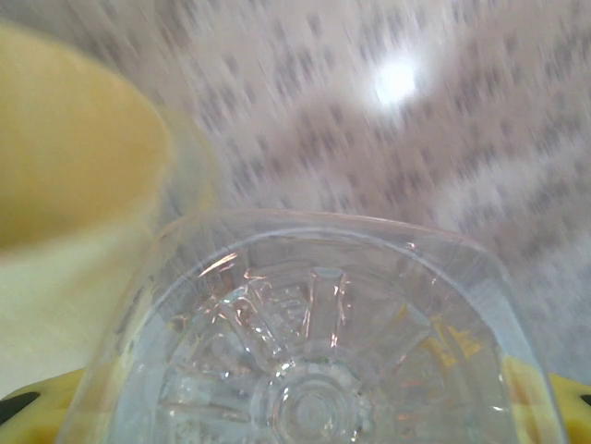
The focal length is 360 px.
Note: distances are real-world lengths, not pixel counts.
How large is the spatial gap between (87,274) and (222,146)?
239 millimetres

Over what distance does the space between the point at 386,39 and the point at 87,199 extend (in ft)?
1.062

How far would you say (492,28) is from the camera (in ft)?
1.080

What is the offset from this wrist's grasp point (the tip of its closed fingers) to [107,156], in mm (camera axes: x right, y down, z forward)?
(-174, -94, 230)

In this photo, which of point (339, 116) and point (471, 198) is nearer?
point (339, 116)

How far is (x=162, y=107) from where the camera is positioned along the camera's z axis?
377mm

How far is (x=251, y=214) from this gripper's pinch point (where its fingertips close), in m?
0.363

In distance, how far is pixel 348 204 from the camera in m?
0.454

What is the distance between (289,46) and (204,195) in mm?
161

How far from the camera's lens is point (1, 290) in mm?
162

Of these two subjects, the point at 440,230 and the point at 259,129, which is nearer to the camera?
the point at 259,129

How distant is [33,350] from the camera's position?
208 millimetres

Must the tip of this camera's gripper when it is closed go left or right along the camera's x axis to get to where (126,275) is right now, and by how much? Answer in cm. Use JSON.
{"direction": "left", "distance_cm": 11.2}

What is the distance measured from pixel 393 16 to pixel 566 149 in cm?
25.4

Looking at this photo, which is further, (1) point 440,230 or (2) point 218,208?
(1) point 440,230

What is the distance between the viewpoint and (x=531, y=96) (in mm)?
368

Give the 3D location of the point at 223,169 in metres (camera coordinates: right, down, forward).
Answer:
(-0.089, -0.062, 0.423)

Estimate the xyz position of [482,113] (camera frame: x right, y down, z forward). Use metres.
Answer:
(0.193, -0.115, 0.380)

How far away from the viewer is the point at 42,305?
183 millimetres

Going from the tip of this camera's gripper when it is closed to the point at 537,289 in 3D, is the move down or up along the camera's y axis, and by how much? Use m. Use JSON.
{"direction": "down", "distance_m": 0.067}

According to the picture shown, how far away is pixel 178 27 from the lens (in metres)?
0.330

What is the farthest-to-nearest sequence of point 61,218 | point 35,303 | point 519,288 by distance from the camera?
point 519,288, point 61,218, point 35,303

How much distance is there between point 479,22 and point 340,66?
13.0 cm

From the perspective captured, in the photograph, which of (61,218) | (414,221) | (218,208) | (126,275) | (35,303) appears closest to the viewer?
(35,303)

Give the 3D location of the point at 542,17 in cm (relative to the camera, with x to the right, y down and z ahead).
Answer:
(21.9, -18.5, 32.4)

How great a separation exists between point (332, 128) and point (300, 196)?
3.78 inches

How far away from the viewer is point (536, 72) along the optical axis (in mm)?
354
